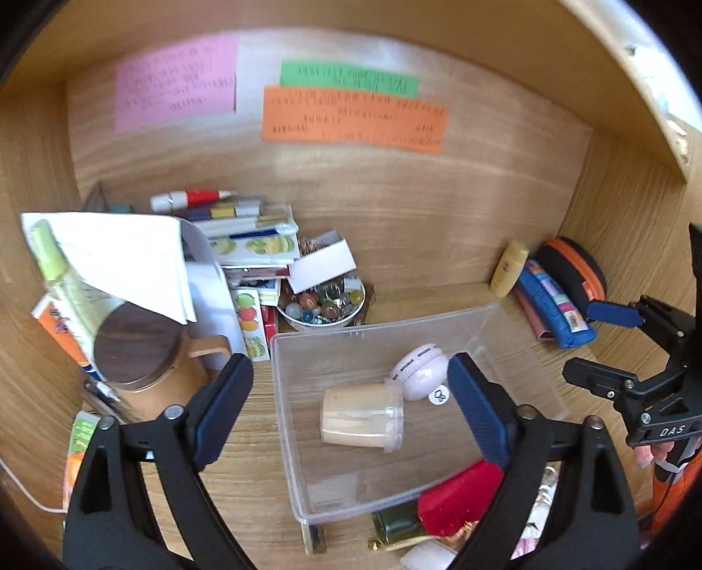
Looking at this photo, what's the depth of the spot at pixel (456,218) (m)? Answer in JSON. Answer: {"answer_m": 0.361}
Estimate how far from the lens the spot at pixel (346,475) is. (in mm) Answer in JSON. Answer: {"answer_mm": 203}
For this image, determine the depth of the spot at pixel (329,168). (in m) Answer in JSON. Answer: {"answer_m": 0.284}
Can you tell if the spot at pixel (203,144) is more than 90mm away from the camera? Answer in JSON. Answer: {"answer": true}
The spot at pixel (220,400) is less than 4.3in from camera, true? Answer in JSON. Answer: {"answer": true}
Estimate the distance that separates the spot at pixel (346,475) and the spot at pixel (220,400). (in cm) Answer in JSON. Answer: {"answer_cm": 19.1}
